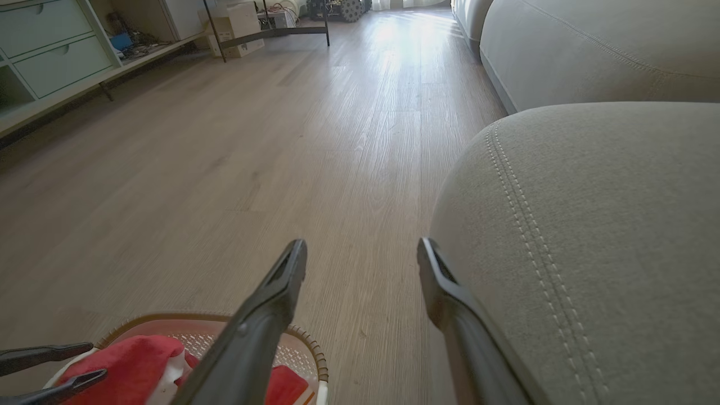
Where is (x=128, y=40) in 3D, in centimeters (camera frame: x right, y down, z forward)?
(-128.8, -90.9, 152.0)

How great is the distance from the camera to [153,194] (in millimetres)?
835

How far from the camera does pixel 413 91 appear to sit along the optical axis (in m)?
1.239

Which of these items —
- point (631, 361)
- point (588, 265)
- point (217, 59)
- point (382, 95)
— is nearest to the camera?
point (631, 361)

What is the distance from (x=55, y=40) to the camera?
3.595 ft

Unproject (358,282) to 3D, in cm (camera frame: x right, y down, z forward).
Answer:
(-0.1, 15.5, 54.7)

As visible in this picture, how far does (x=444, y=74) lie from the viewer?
4.437 ft

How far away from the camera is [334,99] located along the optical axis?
125.0 centimetres

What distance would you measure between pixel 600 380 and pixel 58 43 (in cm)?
184.5

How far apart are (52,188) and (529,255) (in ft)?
4.555

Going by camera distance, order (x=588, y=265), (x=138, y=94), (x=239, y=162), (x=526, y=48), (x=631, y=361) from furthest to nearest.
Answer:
(x=138, y=94) > (x=239, y=162) > (x=526, y=48) > (x=588, y=265) > (x=631, y=361)

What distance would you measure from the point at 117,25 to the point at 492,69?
7.065 ft

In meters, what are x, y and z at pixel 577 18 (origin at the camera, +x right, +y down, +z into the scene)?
(0.470, -0.396, 0.579)

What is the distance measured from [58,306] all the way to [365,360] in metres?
0.659

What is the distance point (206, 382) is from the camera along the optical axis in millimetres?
62

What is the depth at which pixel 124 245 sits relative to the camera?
2.247ft

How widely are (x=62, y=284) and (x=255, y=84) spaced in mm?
1226

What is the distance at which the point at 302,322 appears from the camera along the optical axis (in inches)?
19.47

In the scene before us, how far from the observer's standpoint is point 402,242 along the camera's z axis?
610 mm

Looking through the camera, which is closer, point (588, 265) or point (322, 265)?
point (588, 265)

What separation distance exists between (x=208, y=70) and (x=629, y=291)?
2189mm

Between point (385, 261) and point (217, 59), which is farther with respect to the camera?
point (217, 59)

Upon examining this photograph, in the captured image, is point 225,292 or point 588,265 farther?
point 225,292
